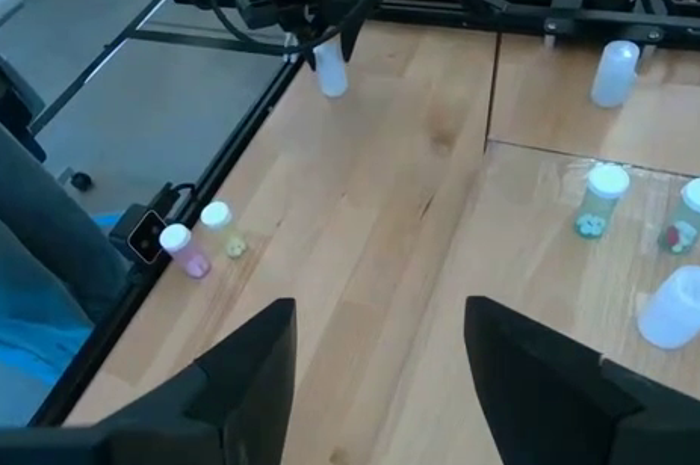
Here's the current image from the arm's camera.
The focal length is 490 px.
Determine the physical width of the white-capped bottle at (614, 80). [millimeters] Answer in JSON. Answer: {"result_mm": 37}
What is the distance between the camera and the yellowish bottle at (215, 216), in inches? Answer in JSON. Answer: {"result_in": 17.6}
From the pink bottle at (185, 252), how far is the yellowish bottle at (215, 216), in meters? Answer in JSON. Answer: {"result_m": 0.046}
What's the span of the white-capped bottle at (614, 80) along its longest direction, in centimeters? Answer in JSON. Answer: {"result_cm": 7.0}
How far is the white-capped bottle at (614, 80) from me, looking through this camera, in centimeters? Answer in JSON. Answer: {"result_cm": 49.8}
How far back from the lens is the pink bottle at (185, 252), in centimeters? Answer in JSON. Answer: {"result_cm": 45.6}
